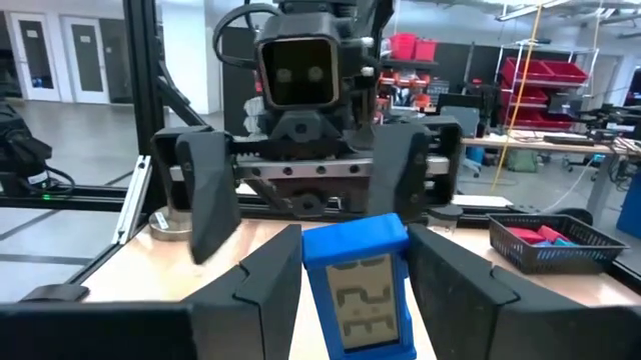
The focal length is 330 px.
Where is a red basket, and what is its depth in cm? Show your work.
Location: (404, 40)
Edges: (403, 33), (403, 59)
Size in pixels = 59 - 33 = 26 px
Real size ~ 15.3 cm
Depth = focal length * real size / size in pixels = 330 * 15.3 / 26 = 194.2 cm
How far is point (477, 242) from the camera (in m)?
0.55
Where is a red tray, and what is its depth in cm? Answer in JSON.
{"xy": [539, 74], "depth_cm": 415.4}
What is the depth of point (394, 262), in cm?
10.4
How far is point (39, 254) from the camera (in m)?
1.84
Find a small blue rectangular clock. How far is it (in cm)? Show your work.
Location: (355, 263)
Edges: (312, 292), (404, 286)
Size in pixels = sqrt((404 - 312)**2 + (292 - 286)**2) = 92 px
Real size ~ 3.1 cm
Depth = focal length * real size / size in pixels = 330 * 3.1 / 92 = 11.1 cm
